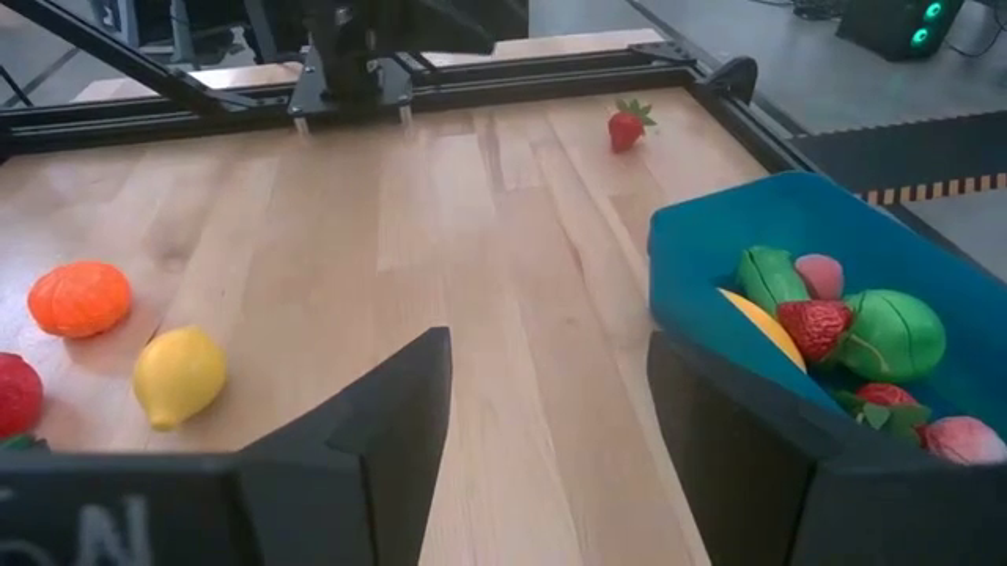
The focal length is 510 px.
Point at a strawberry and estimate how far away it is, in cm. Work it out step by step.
Position in the image: (627, 123)
Edge pixels: (608, 128), (651, 120)
Apparent size = sqrt((651 - 608)**2 + (128 - 120)**2) = 44 px
True size ~ 4.1 cm
Distance from the camera = focal length * true size / apparent size = 510 * 4.1 / 44 = 47.5 cm
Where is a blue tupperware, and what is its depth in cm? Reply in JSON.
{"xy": [792, 211], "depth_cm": 33.4}
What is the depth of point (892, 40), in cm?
274.3
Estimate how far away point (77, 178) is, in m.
0.482
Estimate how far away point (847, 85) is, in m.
2.533
